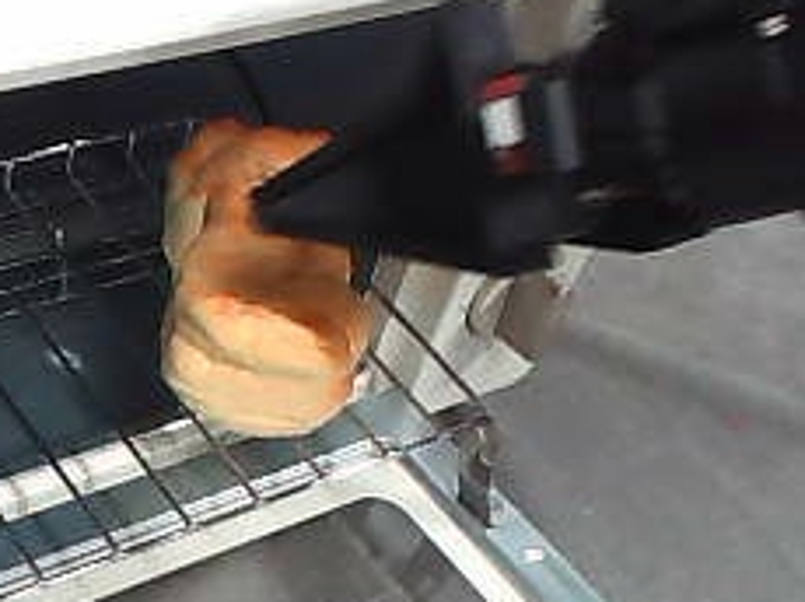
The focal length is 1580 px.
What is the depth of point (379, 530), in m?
0.543
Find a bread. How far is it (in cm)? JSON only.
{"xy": [271, 323], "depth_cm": 42.6}
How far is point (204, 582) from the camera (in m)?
0.510
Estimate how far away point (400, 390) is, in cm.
53.2
